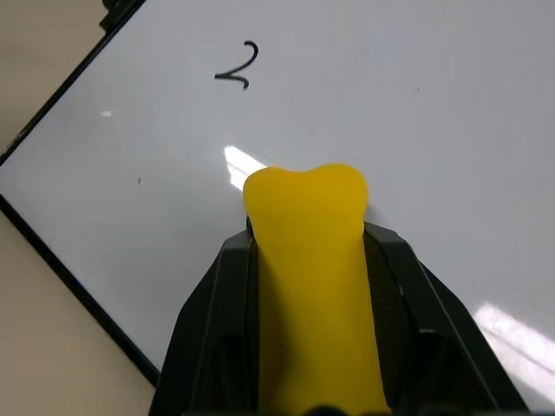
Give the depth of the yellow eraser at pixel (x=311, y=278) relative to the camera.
8.8 centimetres.
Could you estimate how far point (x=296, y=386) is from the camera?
7.9 centimetres.
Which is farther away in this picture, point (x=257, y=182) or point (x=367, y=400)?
Point (x=257, y=182).
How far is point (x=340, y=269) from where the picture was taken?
8.9 centimetres.
